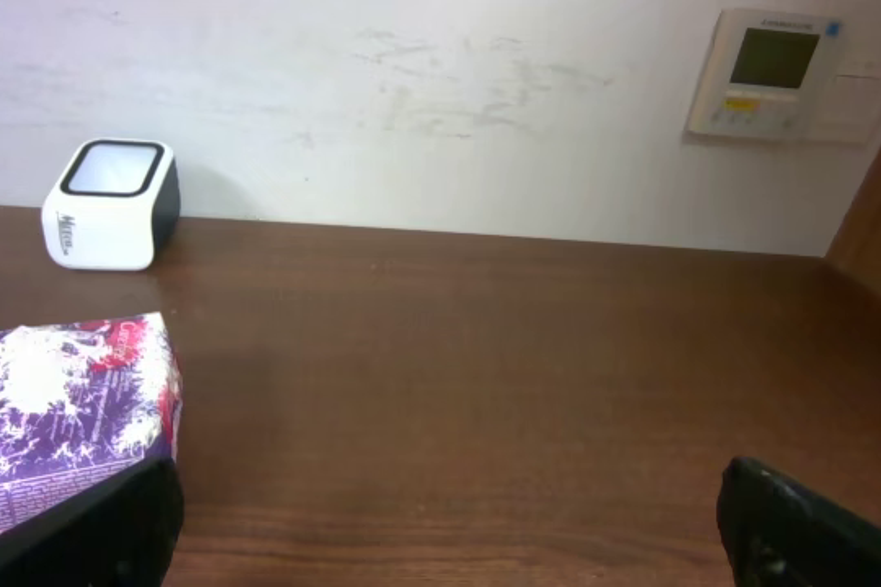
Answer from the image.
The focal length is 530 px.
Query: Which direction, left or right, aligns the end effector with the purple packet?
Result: Left
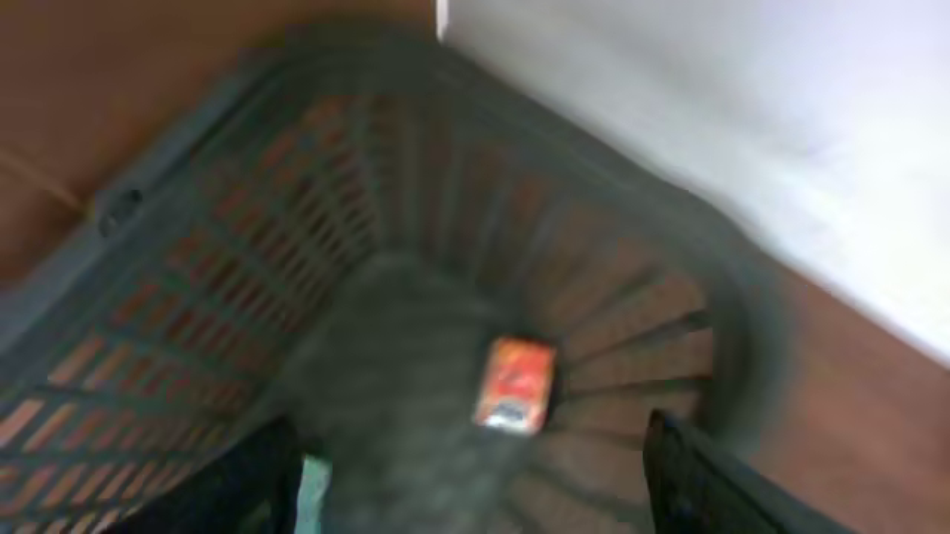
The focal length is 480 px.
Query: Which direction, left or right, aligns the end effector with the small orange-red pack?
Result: Right
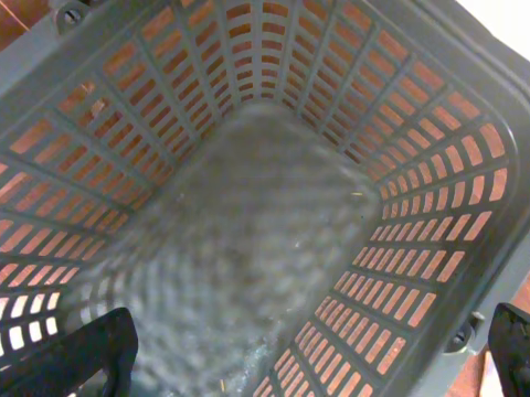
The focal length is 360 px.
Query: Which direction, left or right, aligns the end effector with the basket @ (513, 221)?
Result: Right
